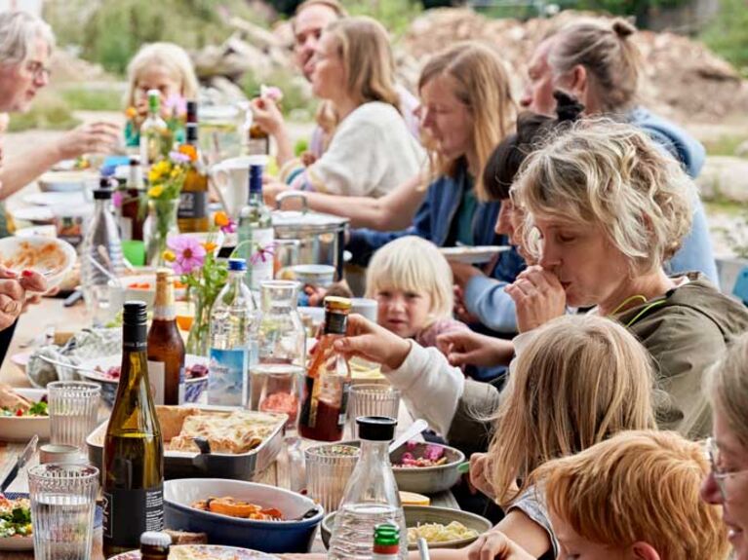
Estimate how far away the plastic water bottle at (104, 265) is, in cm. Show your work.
Endpoints: (100, 187), (105, 326)
Actual size ≈ 36.6 cm
Size in pixels = √((105 − 100)² + (326 − 187)²) = 139 px
Focal length ≈ 2580 px
Distance from the camera = focal length × actual size ÷ size in pixels = 2580 × 36.6 ÷ 139 = 679.3 cm
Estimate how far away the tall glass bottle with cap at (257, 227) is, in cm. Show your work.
Endpoints: (257, 164), (253, 291)
Actual size ≈ 30.1 cm
Size in pixels = √((257 − 253)² + (291 − 164)²) = 127 px
Distance from the camera = focal length × actual size ÷ size in pixels = 2580 × 30.1 ÷ 127 = 611.5 cm
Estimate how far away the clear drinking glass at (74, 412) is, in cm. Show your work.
Endpoints: (80, 381), (80, 449)
Actual size ≈ 11.9 cm
Size in pixels = 449 − 381 = 68 px
Distance from the camera = focal length × actual size ÷ size in pixels = 2580 × 11.9 ÷ 68 = 451.5 cm
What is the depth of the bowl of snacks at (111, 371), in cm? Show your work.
Endpoints: (81, 379), (207, 373)
Actual size ≈ 24.4 cm
Size in pixels = √((207 − 81)² + (379 − 373)²) = 126 px
Distance from the camera = focal length × actual size ÷ size in pixels = 2580 × 24.4 ÷ 126 = 499.6 cm
